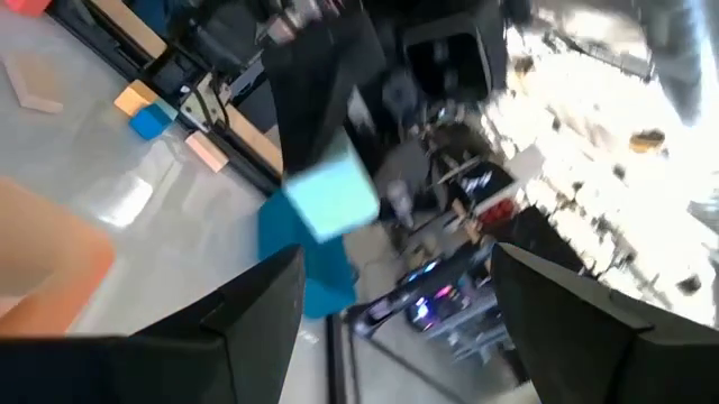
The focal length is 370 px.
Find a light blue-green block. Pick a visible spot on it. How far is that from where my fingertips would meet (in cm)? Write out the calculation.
Where the fingertips would meet: pixel (394, 263), depth ≈ 10.9 cm
Light blue-green block: pixel (330, 194), depth ≈ 14.5 cm
Ahead = object depth − fingertip depth = 14.5 − 10.9 = 3.6 cm
Right of the fingertips ≈ -2.2 cm
Down from the fingertips ≈ -2.1 cm
Straight-line distance = √(ahead² + right² + down²) = √(3.6² + (-2.2)² + (-2.1)²) = 4.7 cm
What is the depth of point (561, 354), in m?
0.07
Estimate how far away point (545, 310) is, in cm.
7.8
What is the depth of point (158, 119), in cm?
44.4
